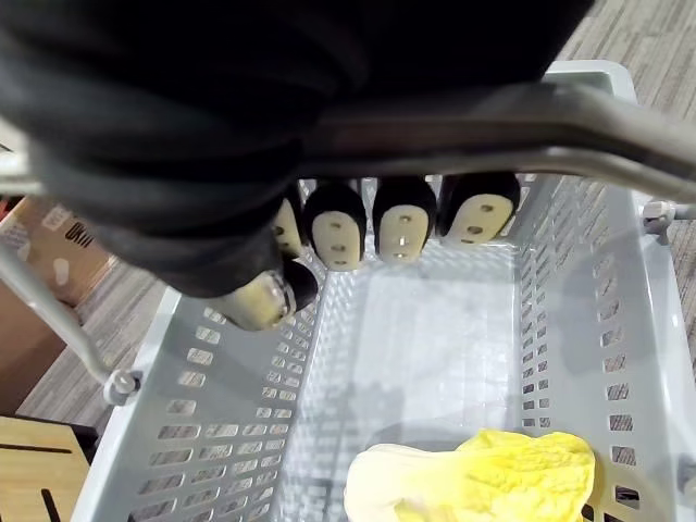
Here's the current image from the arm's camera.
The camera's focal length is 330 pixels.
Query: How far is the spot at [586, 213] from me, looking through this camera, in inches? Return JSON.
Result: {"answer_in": 8.2}
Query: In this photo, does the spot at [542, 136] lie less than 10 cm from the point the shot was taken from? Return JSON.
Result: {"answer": true}
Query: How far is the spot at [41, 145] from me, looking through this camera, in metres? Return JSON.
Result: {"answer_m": 0.047}
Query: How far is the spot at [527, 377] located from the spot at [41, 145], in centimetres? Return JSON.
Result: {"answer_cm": 33.0}
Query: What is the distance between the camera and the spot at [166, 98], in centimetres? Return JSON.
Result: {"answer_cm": 4.4}
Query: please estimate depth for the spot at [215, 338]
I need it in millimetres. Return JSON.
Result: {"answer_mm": 224}
